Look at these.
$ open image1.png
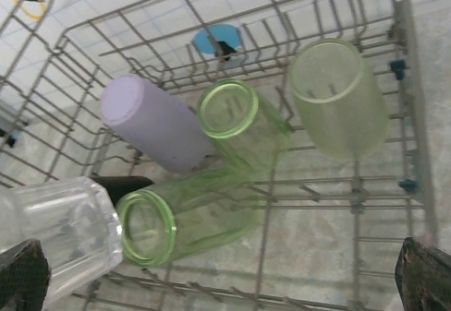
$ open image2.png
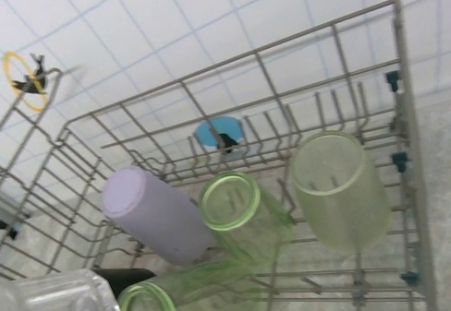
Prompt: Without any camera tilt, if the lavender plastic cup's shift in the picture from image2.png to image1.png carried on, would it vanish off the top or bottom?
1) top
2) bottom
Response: 1)

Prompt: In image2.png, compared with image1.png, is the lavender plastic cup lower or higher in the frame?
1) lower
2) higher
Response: 1)

